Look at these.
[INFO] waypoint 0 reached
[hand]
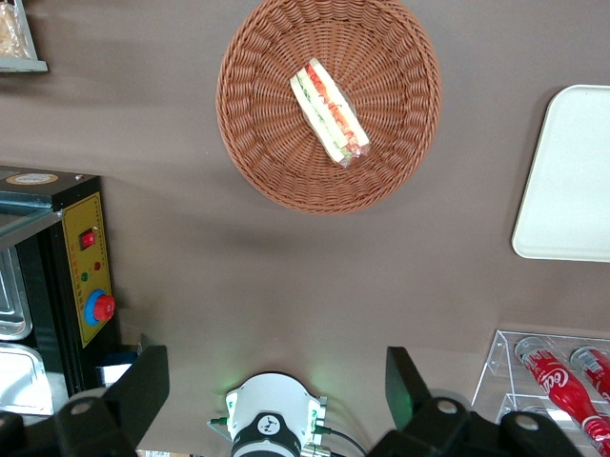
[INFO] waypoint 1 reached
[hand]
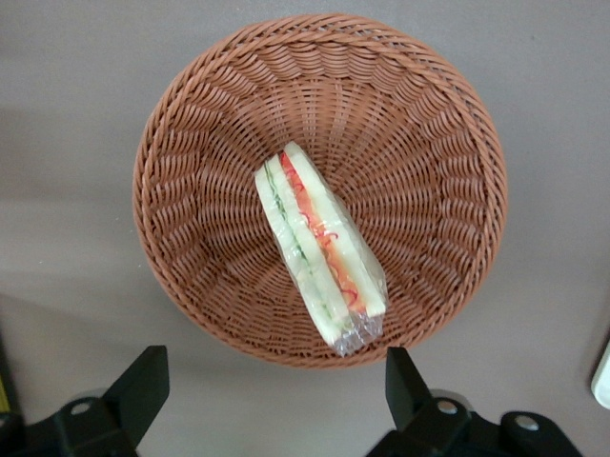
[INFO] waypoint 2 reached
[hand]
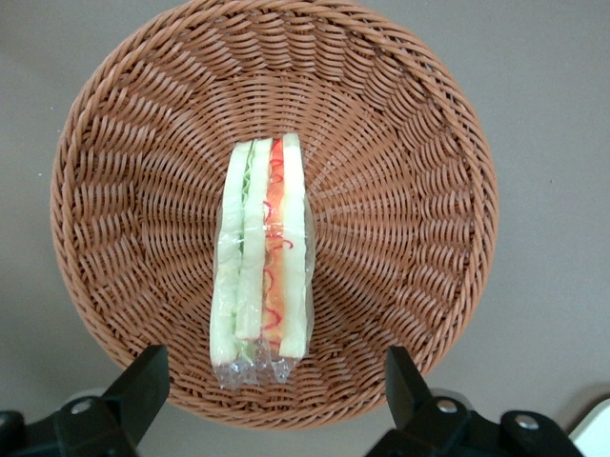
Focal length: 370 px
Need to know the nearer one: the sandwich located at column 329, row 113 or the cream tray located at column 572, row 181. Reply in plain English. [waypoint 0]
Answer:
The sandwich is nearer the lens.
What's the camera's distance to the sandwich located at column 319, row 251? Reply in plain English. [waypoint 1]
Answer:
About 258 millimeters from the camera.
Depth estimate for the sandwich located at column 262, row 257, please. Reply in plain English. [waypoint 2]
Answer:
It's about 201 millimeters away.
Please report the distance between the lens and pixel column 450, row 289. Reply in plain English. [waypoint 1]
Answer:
314 millimeters or so.
